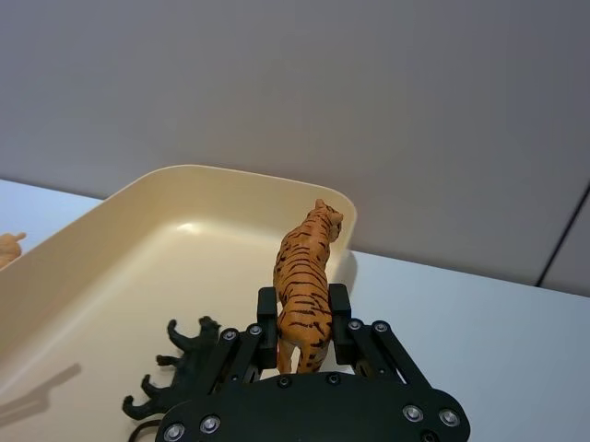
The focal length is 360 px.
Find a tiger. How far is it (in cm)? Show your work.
Pixel: (304, 277)
Endpoints: (273, 283), (329, 289)
Span in the image = sqrt((329 - 273)^2 + (289 - 283)^2) = 56 px
Actual span ≈ 2.6 cm
Distance = focal length * actual span / span in the image = 360 * 2.6 / 56 = 16.7 cm
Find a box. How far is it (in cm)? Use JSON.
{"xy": [213, 176], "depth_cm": 41.6}
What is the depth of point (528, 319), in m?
0.349
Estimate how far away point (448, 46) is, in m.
0.297
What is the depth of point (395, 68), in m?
0.316
